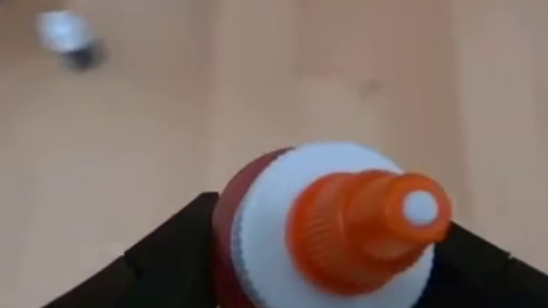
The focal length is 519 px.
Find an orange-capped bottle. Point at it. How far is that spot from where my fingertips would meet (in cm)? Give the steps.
Where the fingertips would meet: pixel (305, 217), depth ≈ 11.0 cm
Orange-capped bottle: pixel (328, 246), depth ≈ 6.4 cm
Ahead = object depth − fingertip depth = 6.4 − 11.0 = -4.6 cm
Right of the fingertips ≈ -0.1 cm
Down from the fingertips ≈ -0.4 cm
Distance = √(ahead² + right² + down²) = √((-4.6)² + (-0.1)² + (-0.4)²) = 4.6 cm
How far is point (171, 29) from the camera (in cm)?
30.8
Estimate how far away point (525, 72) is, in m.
0.302
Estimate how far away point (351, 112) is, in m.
0.292
